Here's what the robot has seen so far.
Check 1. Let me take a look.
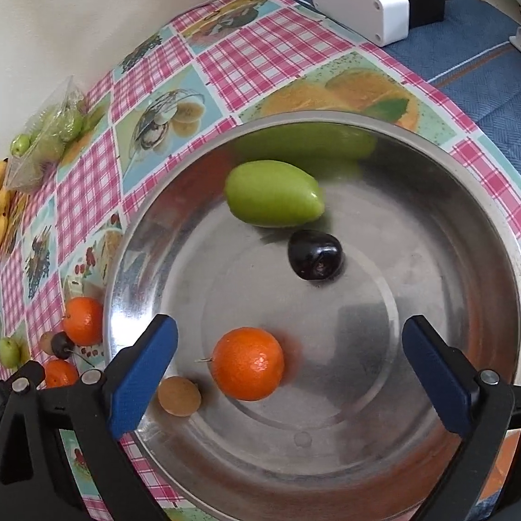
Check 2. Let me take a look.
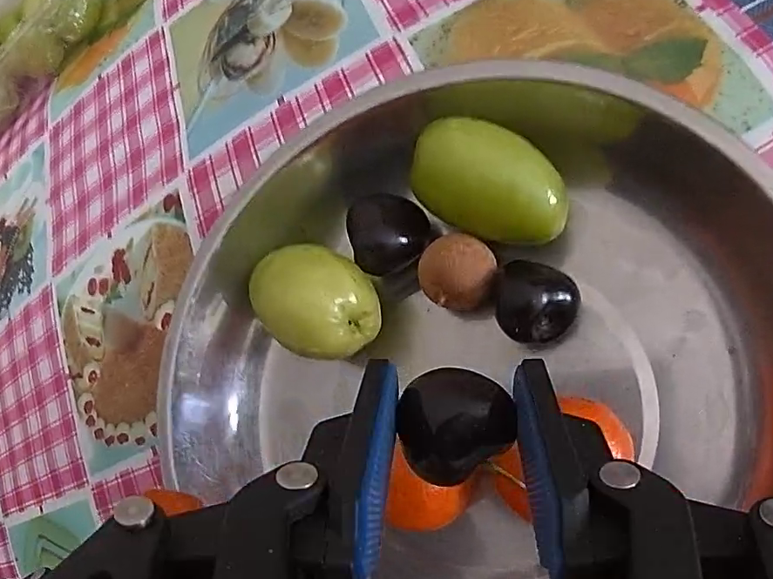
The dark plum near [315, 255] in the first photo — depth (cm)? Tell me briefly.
13.0 centimetres or so.
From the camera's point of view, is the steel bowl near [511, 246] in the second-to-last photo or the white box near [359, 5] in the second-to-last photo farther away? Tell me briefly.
The white box sits farther back.
